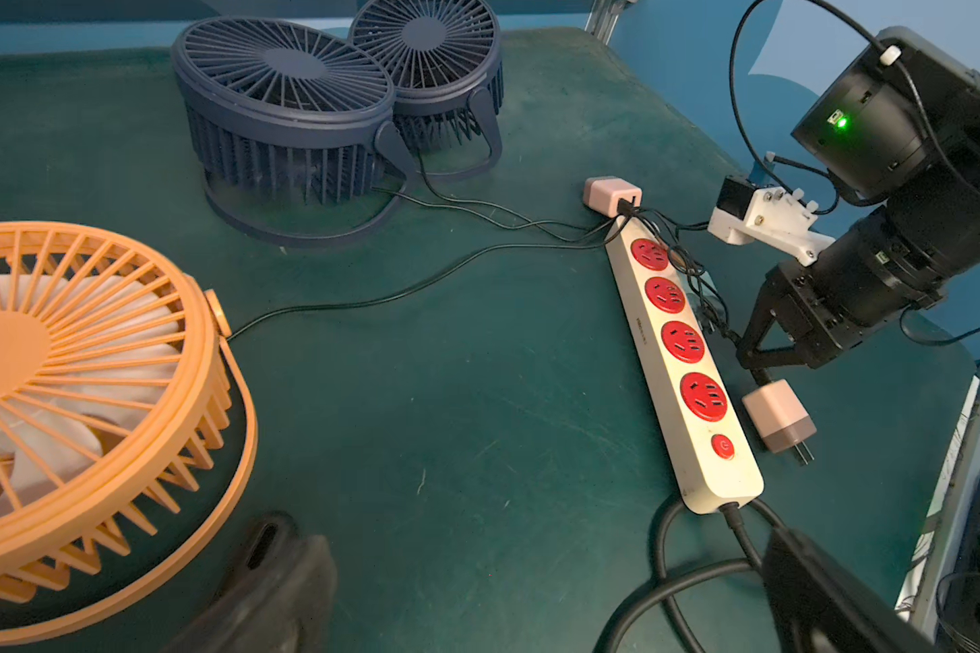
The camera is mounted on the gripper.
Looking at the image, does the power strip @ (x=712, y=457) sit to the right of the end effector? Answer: yes
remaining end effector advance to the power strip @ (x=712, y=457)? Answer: ~14.9 centimeters
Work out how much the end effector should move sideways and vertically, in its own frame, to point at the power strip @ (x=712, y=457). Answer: 10.5 centimeters right, 14.3 centimeters down
